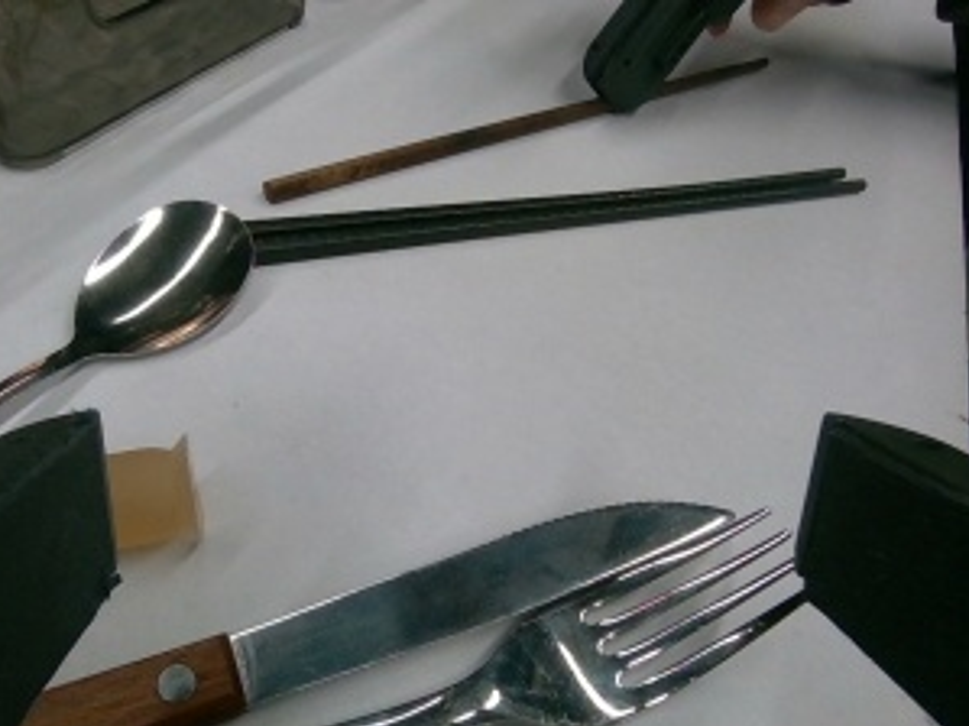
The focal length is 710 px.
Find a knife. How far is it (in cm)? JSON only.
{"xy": [121, 711], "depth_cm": 11.2}
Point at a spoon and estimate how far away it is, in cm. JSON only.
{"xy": [170, 270], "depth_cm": 17.3}
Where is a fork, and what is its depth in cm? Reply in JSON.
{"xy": [555, 685], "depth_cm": 12.5}
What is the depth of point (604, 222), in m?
0.23
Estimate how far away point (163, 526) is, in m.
0.13
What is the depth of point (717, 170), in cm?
25.7
